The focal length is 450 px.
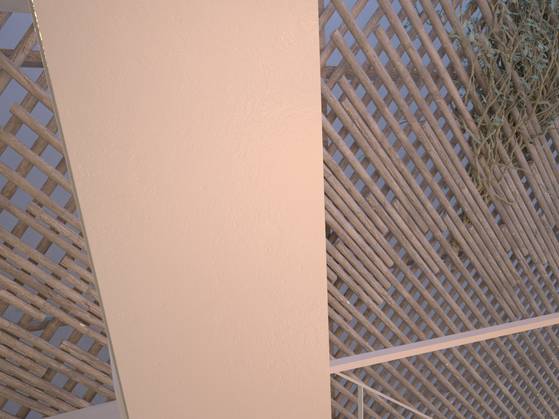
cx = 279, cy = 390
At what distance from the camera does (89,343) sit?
3113mm

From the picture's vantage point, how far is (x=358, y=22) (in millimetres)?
3030

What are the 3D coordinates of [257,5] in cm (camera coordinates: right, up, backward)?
(-1, 21, -24)

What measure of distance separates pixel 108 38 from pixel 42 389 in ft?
4.97

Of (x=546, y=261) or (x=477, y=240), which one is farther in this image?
(x=546, y=261)

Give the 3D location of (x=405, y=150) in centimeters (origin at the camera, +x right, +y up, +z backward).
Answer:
(54, 103, -192)

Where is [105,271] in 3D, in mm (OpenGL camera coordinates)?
(-101, 69, -261)

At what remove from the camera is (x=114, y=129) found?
0.78 ft

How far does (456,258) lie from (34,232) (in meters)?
2.47

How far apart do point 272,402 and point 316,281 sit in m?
0.09

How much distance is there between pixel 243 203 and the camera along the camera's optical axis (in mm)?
276

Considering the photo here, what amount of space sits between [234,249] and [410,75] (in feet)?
6.58

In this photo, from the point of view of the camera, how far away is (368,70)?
70.2 inches

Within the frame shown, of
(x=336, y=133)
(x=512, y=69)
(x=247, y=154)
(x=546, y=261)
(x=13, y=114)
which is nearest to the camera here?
(x=247, y=154)

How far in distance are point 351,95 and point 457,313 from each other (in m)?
1.19

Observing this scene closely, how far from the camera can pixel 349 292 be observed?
2077mm

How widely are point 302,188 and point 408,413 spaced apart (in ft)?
7.75

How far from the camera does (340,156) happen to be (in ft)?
10.8

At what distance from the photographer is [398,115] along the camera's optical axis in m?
1.90

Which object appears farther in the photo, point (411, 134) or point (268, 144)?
point (411, 134)

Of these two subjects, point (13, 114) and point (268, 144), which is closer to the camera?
point (268, 144)

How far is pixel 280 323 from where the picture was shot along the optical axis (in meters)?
0.31

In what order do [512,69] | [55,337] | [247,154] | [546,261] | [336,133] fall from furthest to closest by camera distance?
[55,337] → [546,261] → [512,69] → [336,133] → [247,154]
